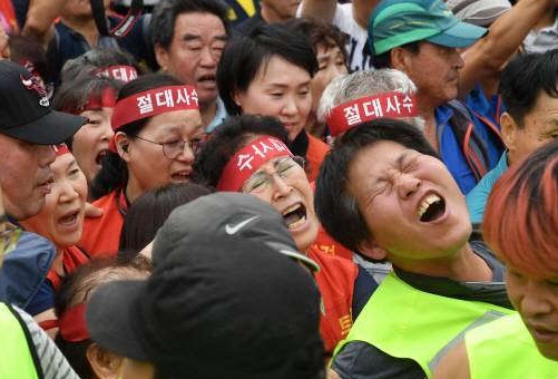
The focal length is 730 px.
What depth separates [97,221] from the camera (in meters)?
3.71

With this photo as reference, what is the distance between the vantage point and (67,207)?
325 centimetres

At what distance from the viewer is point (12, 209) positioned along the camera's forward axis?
9.85 ft

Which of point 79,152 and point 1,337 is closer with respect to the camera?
point 1,337

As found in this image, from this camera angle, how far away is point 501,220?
5.10ft

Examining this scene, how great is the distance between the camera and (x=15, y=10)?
5.66 m

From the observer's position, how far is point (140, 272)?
2.51 m

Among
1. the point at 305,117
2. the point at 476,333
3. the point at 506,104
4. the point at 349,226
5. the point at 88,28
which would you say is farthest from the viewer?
the point at 88,28

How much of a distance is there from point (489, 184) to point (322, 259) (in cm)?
87

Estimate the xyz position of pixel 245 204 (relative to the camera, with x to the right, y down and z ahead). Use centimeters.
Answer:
(-7, 3, 157)

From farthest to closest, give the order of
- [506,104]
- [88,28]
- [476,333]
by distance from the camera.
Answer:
[88,28]
[506,104]
[476,333]

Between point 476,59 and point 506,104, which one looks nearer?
point 506,104

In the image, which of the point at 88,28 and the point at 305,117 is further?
the point at 88,28

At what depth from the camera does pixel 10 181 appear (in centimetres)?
295

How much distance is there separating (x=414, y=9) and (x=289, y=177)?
181 cm

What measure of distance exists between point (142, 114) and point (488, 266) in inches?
79.6

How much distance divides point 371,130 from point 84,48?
3.19m

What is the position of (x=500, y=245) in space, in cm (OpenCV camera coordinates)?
(48, 12, 155)

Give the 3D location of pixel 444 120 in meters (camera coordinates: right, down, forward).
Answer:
(1.04, -0.43, 4.56)

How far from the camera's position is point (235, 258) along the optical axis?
127 cm

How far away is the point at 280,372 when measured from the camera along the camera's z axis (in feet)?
4.15

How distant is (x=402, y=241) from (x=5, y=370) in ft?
4.43

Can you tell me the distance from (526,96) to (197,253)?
249 centimetres
